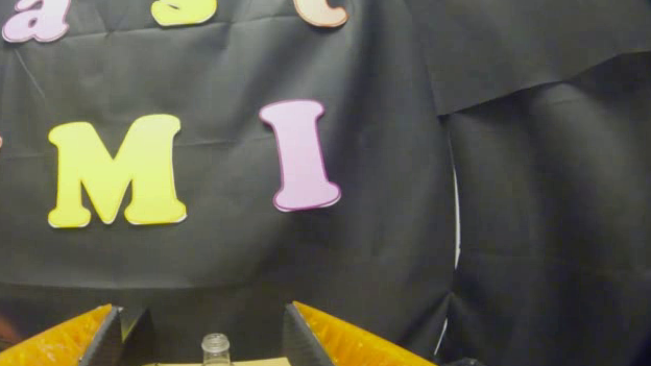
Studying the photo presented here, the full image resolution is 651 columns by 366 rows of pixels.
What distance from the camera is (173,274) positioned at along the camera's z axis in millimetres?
708

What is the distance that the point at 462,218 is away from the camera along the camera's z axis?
912 millimetres

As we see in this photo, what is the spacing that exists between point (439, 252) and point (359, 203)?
31.0cm

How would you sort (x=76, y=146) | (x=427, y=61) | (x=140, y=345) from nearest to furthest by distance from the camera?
(x=140, y=345)
(x=76, y=146)
(x=427, y=61)

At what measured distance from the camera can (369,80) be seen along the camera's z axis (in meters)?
0.929

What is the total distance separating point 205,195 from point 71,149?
1.207 ft

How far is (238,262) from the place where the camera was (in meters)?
0.762

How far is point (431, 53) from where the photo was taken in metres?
0.947

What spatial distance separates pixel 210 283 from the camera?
2.413ft

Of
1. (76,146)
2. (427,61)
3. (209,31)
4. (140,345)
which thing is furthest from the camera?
(427,61)

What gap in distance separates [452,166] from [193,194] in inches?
28.96

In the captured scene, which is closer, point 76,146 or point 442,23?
point 76,146

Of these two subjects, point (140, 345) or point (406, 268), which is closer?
point (140, 345)

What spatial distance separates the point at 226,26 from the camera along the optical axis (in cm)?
81.4

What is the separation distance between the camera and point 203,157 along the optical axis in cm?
76.1

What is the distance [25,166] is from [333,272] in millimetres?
856

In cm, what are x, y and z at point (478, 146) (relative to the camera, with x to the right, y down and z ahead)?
(42.6, -10.3, 84.4)

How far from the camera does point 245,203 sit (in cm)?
78.1

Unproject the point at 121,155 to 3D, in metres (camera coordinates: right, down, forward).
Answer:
(-0.478, -0.075, 0.693)

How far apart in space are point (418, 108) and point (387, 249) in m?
0.454

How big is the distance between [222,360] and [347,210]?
53.2 centimetres

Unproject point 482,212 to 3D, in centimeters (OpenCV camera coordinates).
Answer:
(43.6, 8.4, 84.1)
